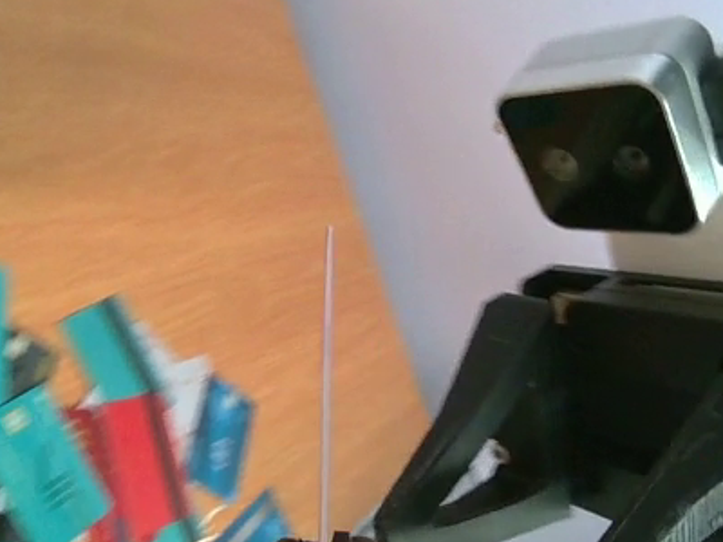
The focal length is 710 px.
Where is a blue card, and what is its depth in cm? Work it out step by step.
Position in the image: (20, 443)
Opposite edges: (1, 407), (76, 537)
Size in the image = √((76 - 1)² + (537 - 407)²) = 150 px
Real size ≈ 8.5 cm
Depth = focal length · real size / size in the image = 710 · 8.5 / 150 = 40.2 cm
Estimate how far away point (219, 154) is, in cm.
61.2
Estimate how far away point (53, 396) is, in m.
0.41
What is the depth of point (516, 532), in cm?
18.7
